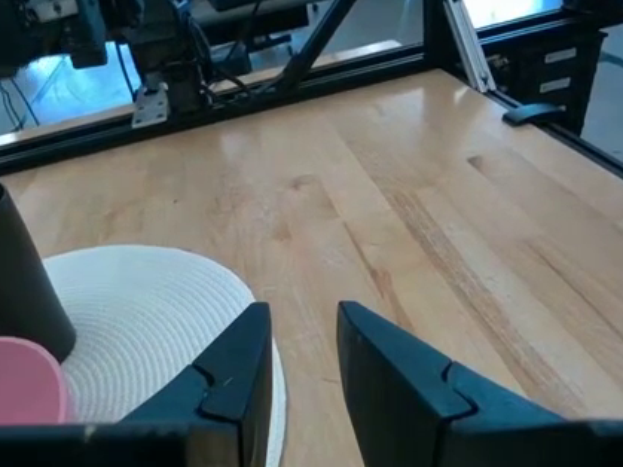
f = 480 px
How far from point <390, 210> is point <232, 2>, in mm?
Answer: About 744 millimetres.
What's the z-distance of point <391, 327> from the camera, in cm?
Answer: About 9.2 centimetres.
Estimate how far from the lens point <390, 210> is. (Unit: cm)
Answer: About 45.5 centimetres.
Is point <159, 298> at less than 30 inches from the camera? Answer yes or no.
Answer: Yes.
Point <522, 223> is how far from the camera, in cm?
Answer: About 41.7 centimetres.
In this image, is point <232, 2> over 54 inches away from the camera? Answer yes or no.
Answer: No.
